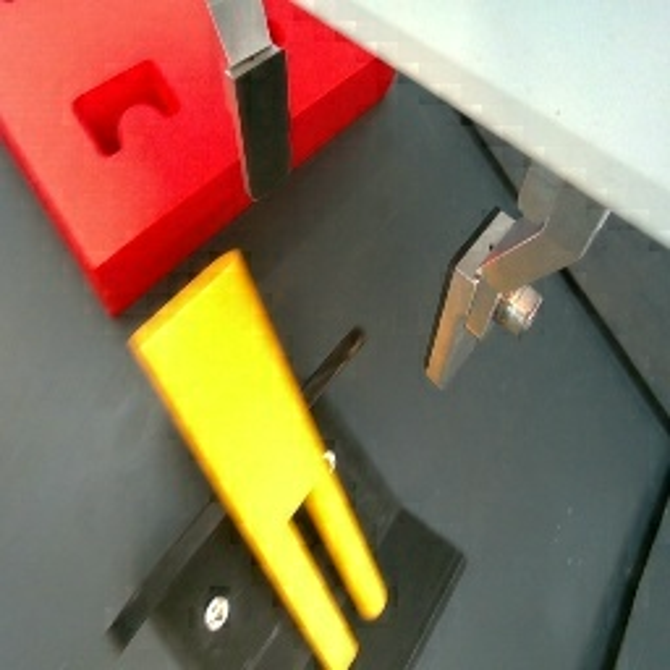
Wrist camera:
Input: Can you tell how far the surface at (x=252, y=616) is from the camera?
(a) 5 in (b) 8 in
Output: (b) 8 in
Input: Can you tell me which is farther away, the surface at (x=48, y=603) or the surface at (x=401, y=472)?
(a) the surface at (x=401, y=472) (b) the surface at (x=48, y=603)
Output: (a) the surface at (x=401, y=472)
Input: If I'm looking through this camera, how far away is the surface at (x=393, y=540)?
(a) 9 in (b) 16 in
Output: (a) 9 in
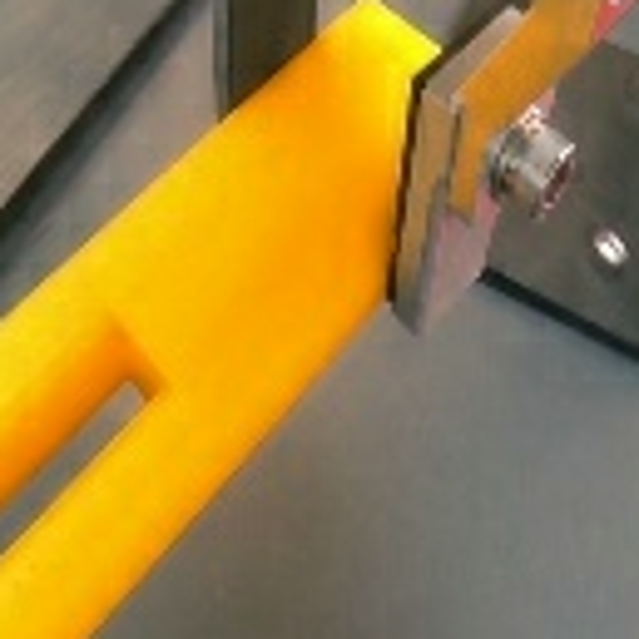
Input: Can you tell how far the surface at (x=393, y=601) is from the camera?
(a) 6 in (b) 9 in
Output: (b) 9 in
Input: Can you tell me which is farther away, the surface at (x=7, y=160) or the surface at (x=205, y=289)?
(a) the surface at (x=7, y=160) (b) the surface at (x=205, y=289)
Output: (a) the surface at (x=7, y=160)
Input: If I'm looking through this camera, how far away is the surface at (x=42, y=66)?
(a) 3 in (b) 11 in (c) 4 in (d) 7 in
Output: (b) 11 in
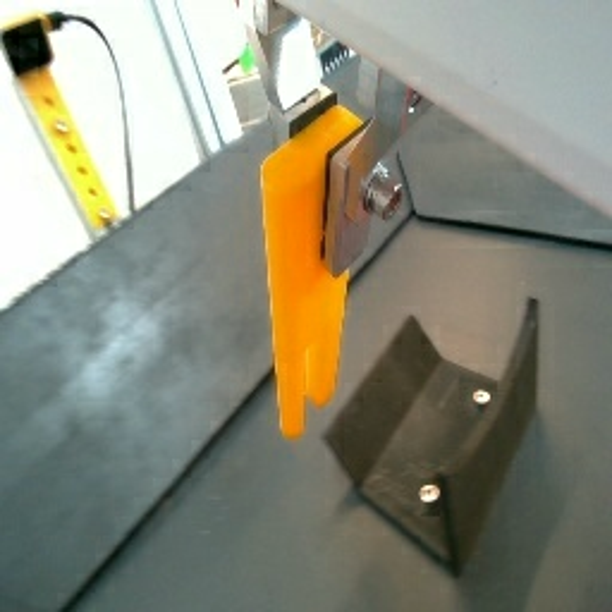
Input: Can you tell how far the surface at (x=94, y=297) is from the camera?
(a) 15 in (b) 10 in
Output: (a) 15 in
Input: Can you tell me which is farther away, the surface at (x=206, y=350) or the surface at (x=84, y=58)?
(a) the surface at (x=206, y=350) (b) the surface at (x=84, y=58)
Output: (b) the surface at (x=84, y=58)
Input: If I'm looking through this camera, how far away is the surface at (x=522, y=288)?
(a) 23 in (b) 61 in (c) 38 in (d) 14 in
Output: (d) 14 in
